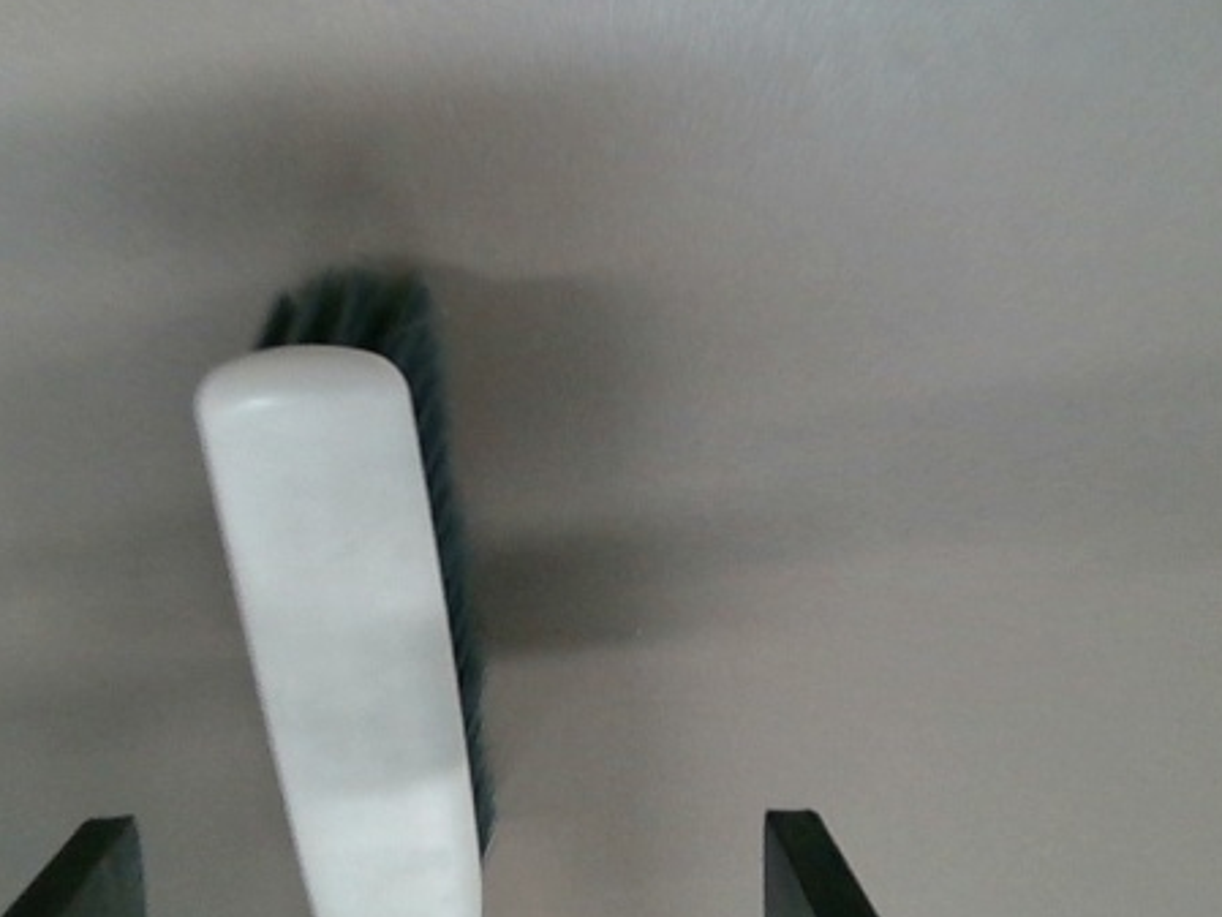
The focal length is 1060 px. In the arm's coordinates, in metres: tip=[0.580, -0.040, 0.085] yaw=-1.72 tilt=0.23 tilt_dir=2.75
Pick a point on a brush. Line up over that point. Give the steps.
Brush: at (319, 428)
Where the gripper would land: (493, 584)
Offset right in the picture: about -0.027 m
Offset up in the picture: about 0.053 m
Picture right, in the arm's axes = (cos(yaw), sin(yaw)) = (cos(-1.72), sin(-1.72)) = (-0.149, -0.989)
Picture up, in the arm's axes = (-sin(yaw), cos(yaw)) = (0.989, -0.149)
Move = offset right * picture right + offset up * picture up = -0.027 * (-0.149, -0.989) + 0.053 * (0.989, -0.149) = (0.056, 0.019) m
Target = tip + move = (0.580, -0.040) + (0.056, 0.019) = (0.636, -0.021) m
Distance to move = sqrt(0.056^2 + 0.019^2) = 0.059 m
Already lined up (within 0.02 m)? 0.059 >= 0.02, so no
